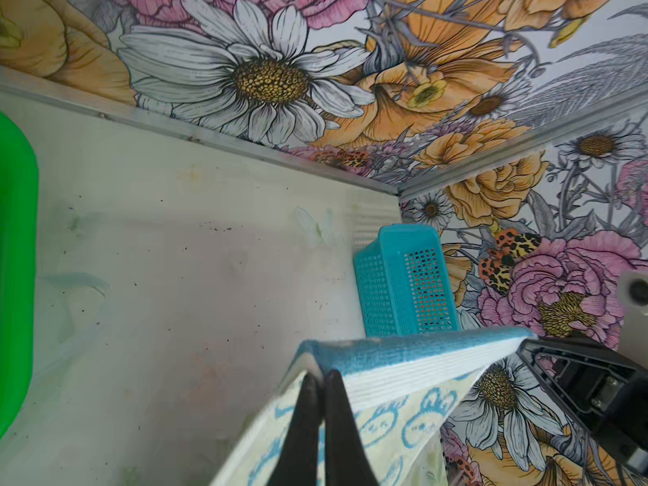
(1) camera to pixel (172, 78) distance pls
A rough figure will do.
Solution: ~14 in
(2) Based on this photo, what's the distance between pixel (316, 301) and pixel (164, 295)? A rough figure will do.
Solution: ~10 in
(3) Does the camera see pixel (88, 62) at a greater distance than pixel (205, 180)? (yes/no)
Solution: No
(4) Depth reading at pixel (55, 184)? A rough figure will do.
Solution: ~12 in
